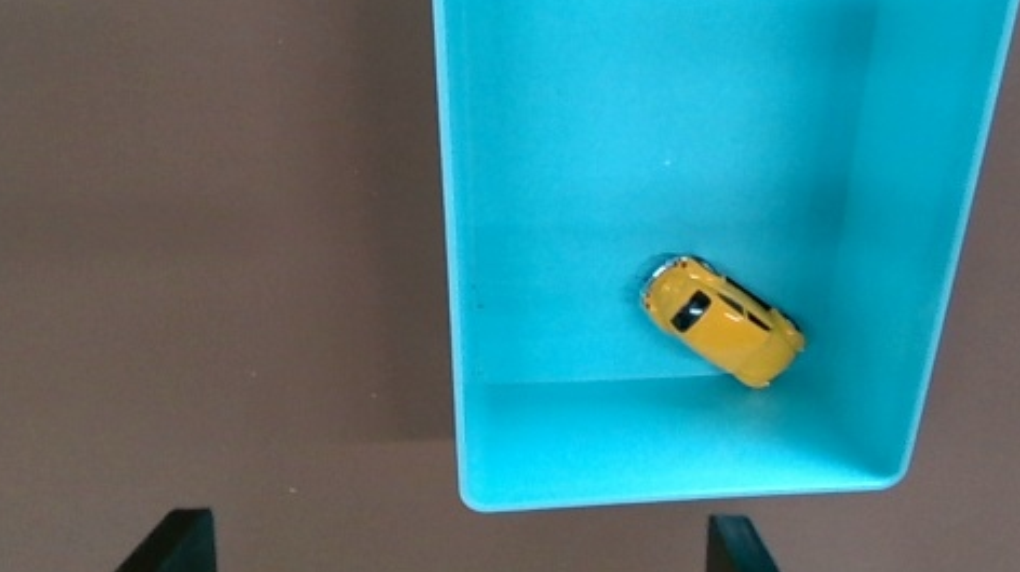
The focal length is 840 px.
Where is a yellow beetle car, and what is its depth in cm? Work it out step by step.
Position in the image: (707, 311)
Opposite edges: (651, 274), (788, 365)
Span in the image = √((788 − 651)² + (365 − 274)²) = 164 px
Actual span ≈ 9.9 cm
Depth = focal length × actual span ÷ span in the image = 840 × 9.9 ÷ 164 = 50.7 cm
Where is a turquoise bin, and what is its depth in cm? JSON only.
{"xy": [722, 52], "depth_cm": 44.6}
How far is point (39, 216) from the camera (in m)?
0.457
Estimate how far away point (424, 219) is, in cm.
47.4
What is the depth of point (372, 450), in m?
0.537
